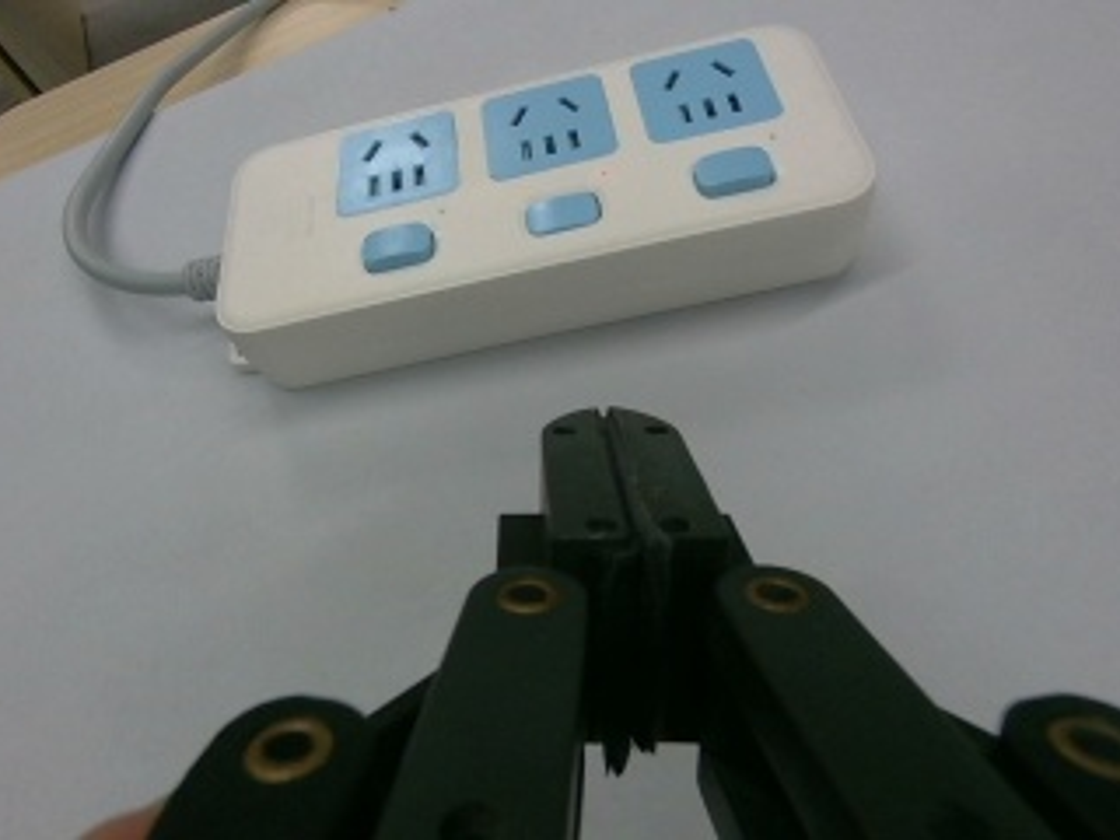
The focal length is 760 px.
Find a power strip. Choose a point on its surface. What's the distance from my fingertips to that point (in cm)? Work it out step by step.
Where the fingertips would meet: pixel (607, 471), depth ~ 11.4 cm
Power strip: pixel (642, 183), depth ~ 18.6 cm
Ahead = object depth - fingertip depth = 18.6 - 11.4 = 7.2 cm
Right of the fingertips ~ 1.5 cm
Down from the fingertips ~ -6.6 cm
Straight-line distance = sqrt(ahead**2 + right**2 + down**2) = sqrt(7.2**2 + 1.5**2 + (-6.6)**2) = 9.9 cm
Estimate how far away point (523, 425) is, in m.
0.19
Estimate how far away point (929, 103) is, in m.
0.22
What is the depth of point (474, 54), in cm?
27.8
